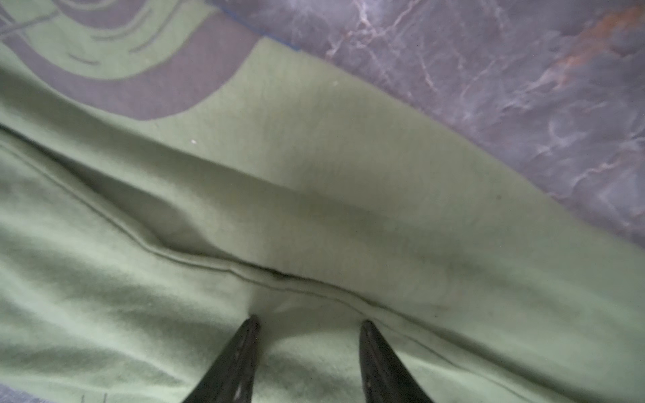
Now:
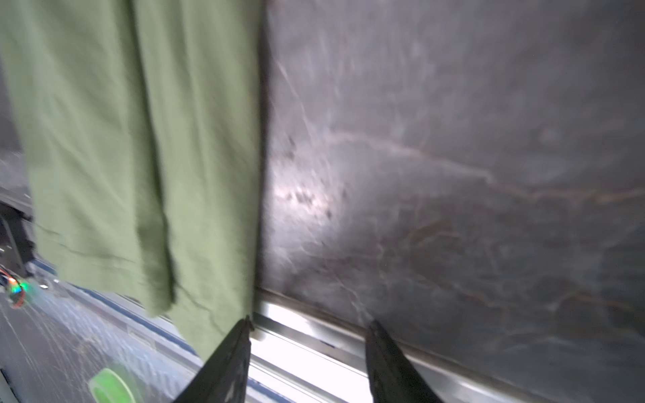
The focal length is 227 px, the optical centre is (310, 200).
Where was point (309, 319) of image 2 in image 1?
out of view
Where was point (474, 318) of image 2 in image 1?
out of view
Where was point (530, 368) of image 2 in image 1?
out of view
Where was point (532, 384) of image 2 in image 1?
out of view
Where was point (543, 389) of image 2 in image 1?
out of view
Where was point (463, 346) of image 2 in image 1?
out of view
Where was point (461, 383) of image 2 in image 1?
out of view
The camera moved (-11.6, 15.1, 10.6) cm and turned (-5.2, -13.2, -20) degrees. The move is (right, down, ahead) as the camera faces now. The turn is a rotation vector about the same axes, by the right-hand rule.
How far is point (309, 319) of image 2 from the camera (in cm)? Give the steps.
In image 1: out of view, so can't triangulate
Depth ≈ 10.8 cm
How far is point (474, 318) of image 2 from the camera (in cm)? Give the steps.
In image 1: out of view, so can't triangulate
Depth ≈ 7.9 cm
